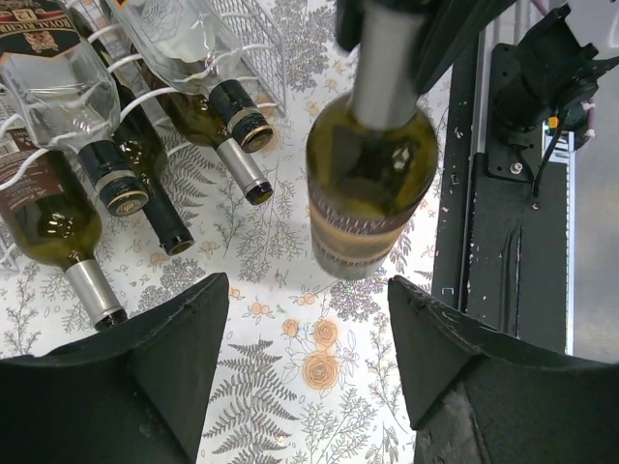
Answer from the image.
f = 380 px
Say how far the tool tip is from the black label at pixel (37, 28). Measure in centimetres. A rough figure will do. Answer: about 29 cm
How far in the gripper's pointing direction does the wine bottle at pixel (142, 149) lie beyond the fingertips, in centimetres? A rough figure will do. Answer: about 22 cm
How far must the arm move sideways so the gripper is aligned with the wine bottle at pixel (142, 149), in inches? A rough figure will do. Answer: left: 7 in
